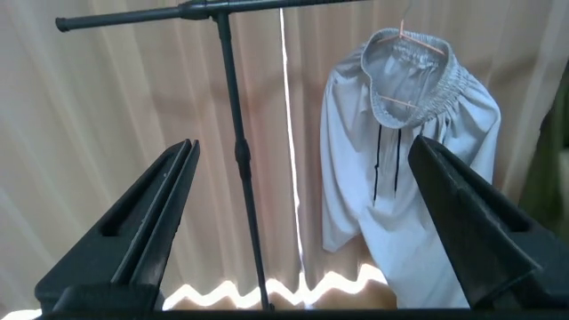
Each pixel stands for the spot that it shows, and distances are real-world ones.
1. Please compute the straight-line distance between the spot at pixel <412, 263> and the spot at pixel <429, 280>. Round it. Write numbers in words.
four centimetres
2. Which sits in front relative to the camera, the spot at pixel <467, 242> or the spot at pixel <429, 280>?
the spot at pixel <467, 242>
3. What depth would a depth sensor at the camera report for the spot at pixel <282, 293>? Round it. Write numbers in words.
ninety-six centimetres
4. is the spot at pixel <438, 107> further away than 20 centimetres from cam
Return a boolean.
true
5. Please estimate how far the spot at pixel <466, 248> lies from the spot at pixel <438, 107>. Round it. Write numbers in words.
thirty-eight centimetres
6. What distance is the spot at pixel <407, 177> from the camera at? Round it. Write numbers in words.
fifty-one centimetres
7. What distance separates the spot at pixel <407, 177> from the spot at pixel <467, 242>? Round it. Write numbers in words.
forty-three centimetres
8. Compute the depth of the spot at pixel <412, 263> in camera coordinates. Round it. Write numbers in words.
fifty-four centimetres
